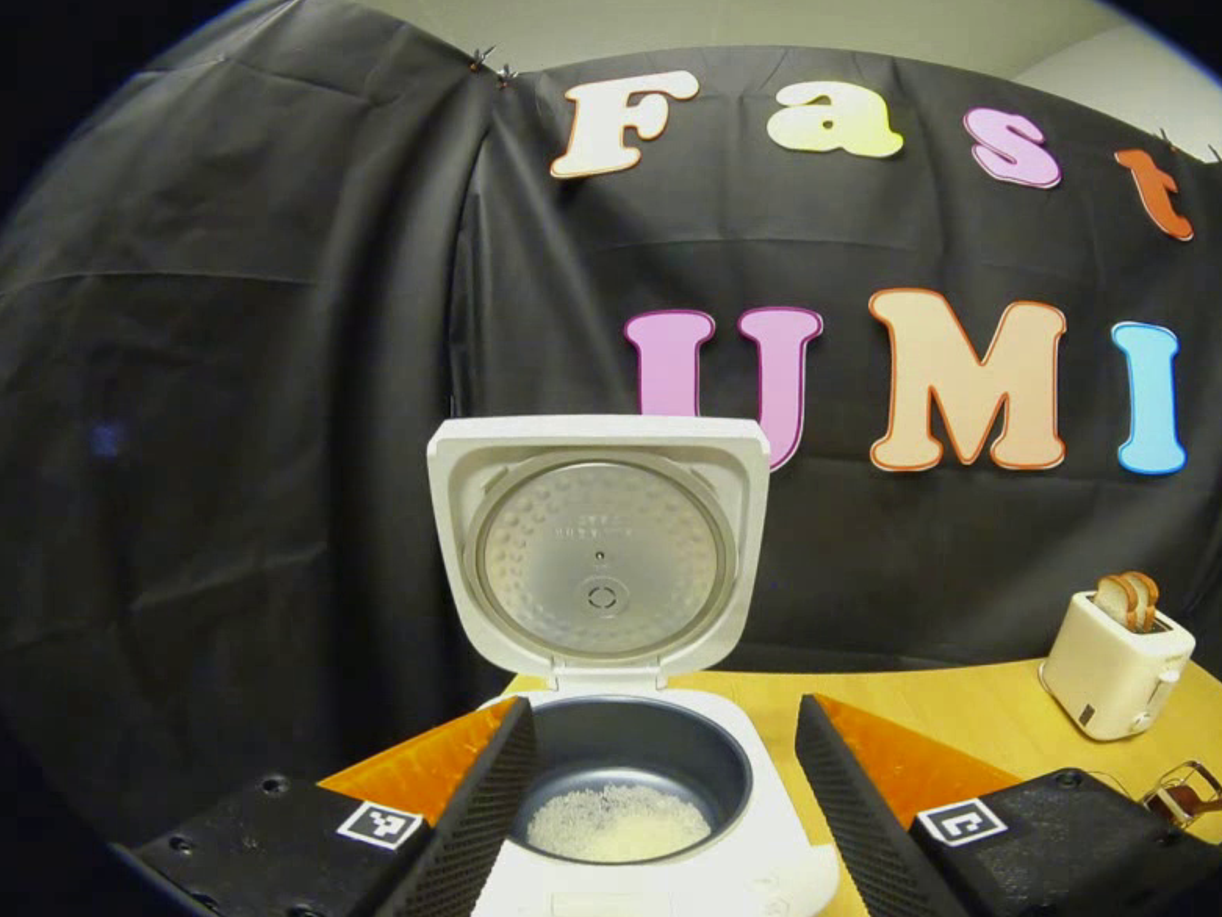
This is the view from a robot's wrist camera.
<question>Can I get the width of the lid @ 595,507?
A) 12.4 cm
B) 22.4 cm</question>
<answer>B</answer>
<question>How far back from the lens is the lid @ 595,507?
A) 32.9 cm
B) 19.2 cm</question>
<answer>A</answer>
